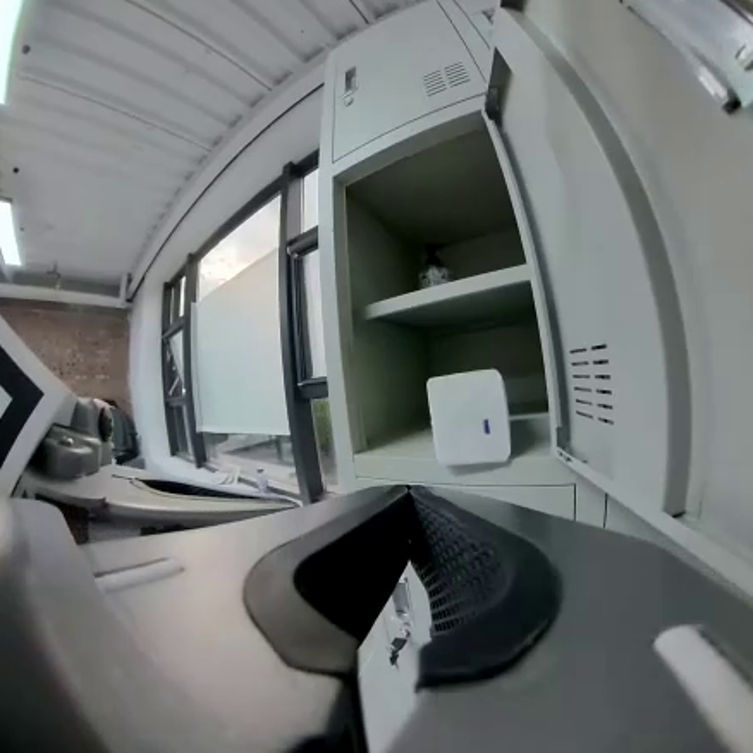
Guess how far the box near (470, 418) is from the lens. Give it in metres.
approx. 0.245 meters

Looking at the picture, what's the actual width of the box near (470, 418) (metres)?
approx. 0.076 meters

